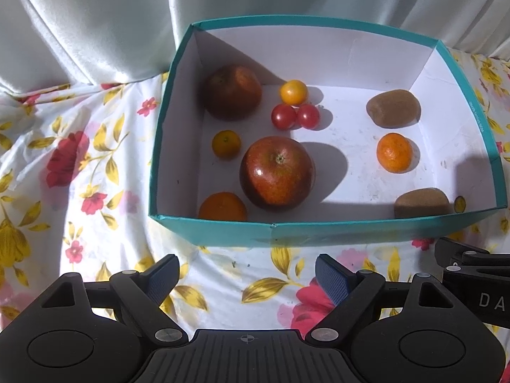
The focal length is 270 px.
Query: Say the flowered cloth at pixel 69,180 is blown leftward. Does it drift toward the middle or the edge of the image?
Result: the edge
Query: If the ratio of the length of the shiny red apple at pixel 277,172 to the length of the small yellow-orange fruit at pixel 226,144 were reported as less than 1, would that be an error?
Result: yes
